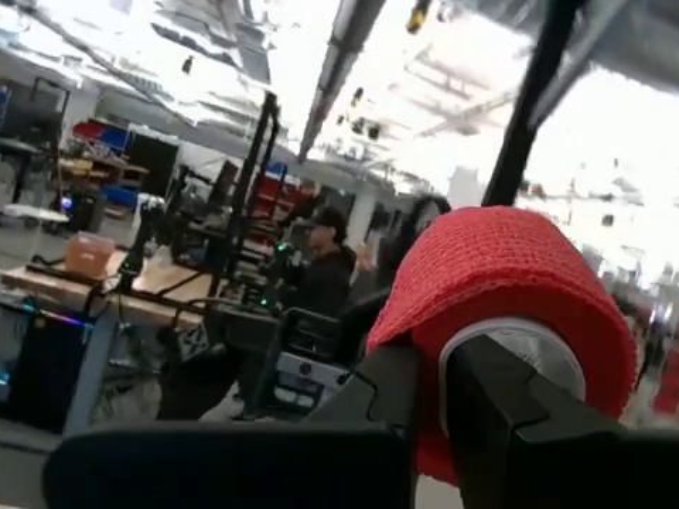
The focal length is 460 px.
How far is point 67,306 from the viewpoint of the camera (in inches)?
77.73

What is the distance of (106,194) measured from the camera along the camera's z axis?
169.68 inches

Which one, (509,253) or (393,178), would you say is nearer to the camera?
(509,253)

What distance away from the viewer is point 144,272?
2.265 m

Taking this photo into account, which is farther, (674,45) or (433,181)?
(433,181)

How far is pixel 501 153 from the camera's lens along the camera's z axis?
1.985 feet

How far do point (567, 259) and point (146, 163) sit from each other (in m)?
4.588

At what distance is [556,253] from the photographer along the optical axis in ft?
0.306

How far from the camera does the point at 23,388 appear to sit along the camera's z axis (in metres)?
2.202

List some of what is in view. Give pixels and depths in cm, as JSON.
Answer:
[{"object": "roll", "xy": [507, 299], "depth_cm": 8.3}]

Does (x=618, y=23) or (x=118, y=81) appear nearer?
(x=618, y=23)

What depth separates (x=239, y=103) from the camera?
4.069 metres

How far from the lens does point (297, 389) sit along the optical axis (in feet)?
0.777

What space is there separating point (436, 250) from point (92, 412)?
244.5cm

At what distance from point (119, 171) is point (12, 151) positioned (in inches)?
41.95

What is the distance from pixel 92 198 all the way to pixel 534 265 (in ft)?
15.808

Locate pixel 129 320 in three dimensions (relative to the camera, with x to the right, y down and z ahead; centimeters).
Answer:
(-88.5, 28.0, 202.2)

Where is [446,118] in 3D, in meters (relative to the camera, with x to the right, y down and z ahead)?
(0.870, -1.107, 3.658)
